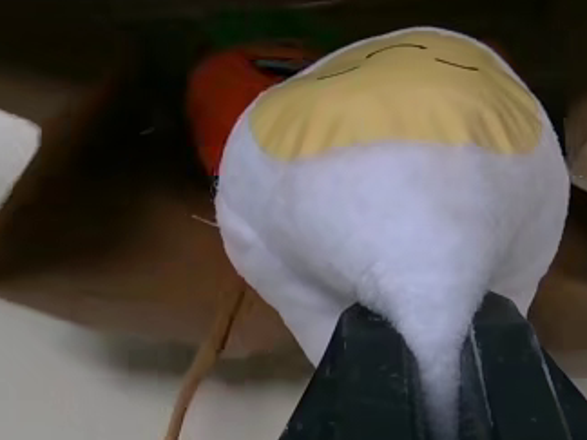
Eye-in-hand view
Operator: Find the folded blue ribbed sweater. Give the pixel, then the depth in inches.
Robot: no folded blue ribbed sweater in this image
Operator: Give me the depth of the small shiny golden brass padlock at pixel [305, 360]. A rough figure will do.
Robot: not in frame
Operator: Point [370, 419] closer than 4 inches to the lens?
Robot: yes
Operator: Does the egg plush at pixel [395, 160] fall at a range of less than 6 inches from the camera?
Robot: yes
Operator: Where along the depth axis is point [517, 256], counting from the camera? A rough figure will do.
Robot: 4 inches
